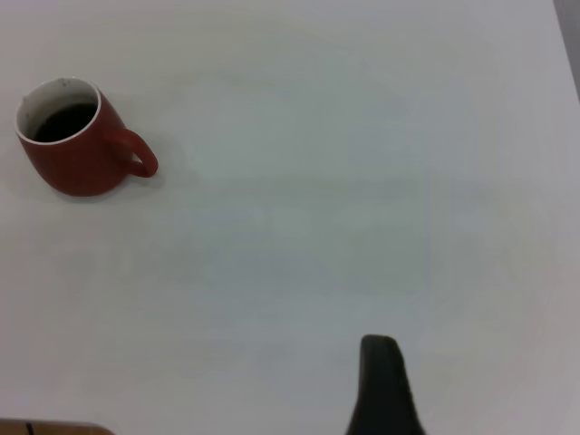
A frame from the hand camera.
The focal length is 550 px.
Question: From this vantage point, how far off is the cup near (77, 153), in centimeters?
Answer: 51.1 centimeters

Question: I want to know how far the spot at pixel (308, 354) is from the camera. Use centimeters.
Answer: 48.7 centimeters

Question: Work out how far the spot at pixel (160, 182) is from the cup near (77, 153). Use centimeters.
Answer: 9.4 centimeters

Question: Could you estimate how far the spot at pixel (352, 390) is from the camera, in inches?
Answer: 18.6 inches

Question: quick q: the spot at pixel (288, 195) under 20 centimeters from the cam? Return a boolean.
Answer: false

